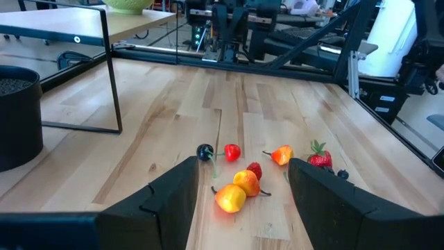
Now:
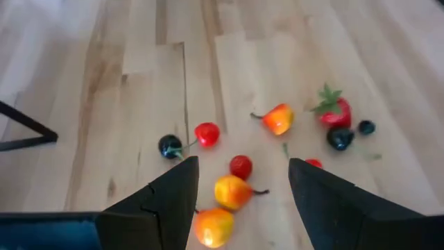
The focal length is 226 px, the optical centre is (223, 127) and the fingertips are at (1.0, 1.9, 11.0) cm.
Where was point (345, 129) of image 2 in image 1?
[328, 167]
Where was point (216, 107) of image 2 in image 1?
[239, 143]
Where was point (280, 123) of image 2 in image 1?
[284, 155]
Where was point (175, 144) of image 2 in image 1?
[210, 148]
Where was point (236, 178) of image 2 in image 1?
[252, 170]
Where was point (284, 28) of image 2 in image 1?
[289, 119]
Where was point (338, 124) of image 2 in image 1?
[323, 164]
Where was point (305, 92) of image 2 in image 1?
[301, 151]
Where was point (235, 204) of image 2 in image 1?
[249, 188]
